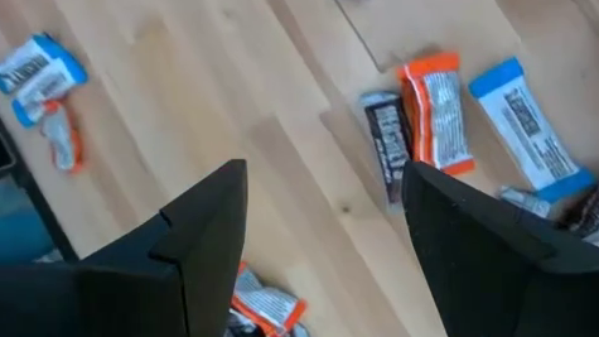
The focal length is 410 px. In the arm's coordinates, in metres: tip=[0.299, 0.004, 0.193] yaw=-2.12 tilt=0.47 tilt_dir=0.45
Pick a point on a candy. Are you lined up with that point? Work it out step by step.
Candy: at (438, 123)
Going straight down, the gripper lands at: (419, 114)
Error right in the picture ~ 0.012 m
Error up in the picture ~ -0.006 m
Picture right, in the arm's axes = (cos(yaw), sin(yaw)) = (cos(-2.12), sin(-2.12)) = (-0.522, -0.853)
Picture up, in the arm's axes = (-sin(yaw), cos(yaw)) = (0.853, -0.522)
Move = error right * picture right + error up * picture up = 0.012 * (-0.522, -0.853) + (-0.006) * (0.853, -0.522) = (-0.011, -0.007) m
Goal = tip + move = (0.299, 0.004) + (-0.011, -0.007) = (0.288, -0.003) m
Distance to move = sqrt((-0.011)**2 + (-0.007)**2) = 0.013 m
Lined up (within 0.02 m)? 0.013 < 0.02, so yes
